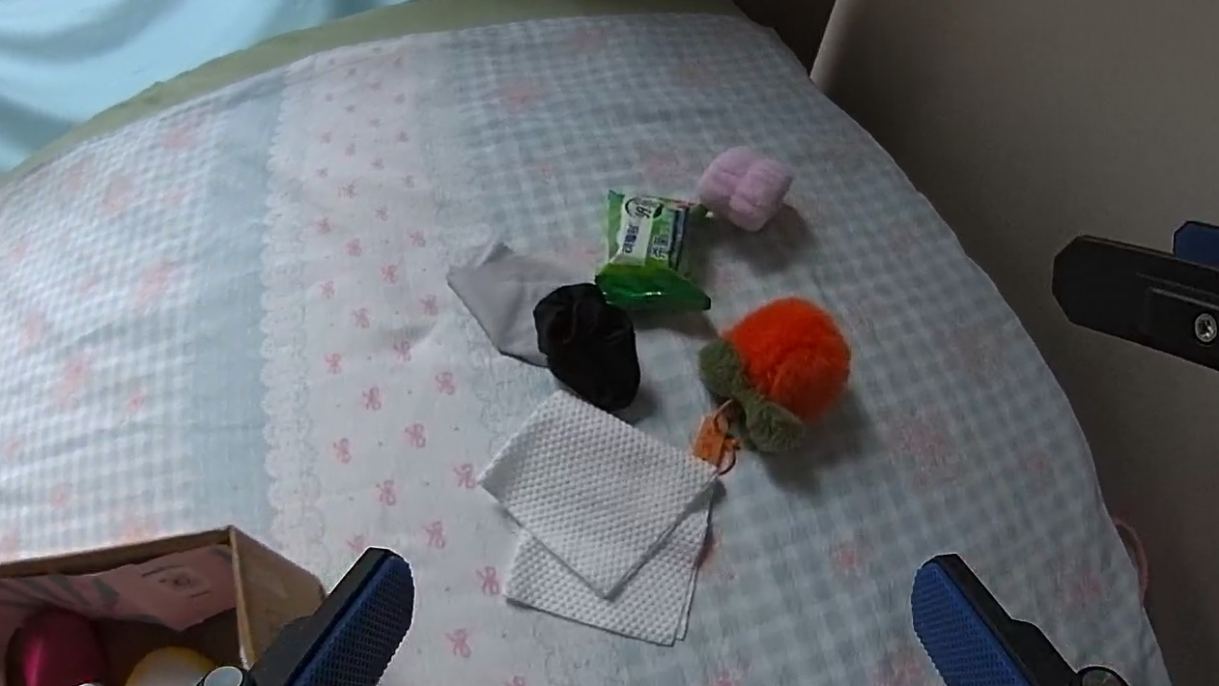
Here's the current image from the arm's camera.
Prompt: If this photo were flipped upside down, would the black scrunchie at (586, 338) appear above the orange tag at (715, 443)?
Response: No

Prompt: Cropping slivers off the image's upper edge, which object is lost sooner, the black scrunchie at (586, 338) or the orange tag at (715, 443)?
Response: The black scrunchie

